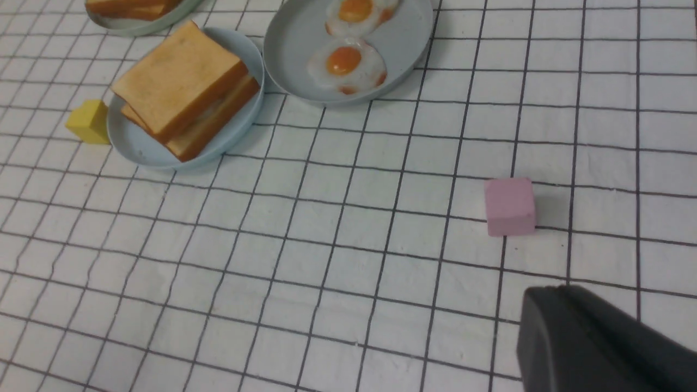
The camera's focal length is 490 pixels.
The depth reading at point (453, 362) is 37 centimeters.
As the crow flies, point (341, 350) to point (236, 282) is 12 centimeters.
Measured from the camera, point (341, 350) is 40 centimeters away.
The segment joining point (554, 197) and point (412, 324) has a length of 16 centimeters.
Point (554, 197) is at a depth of 41 centimeters.
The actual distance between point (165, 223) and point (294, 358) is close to 20 centimeters.
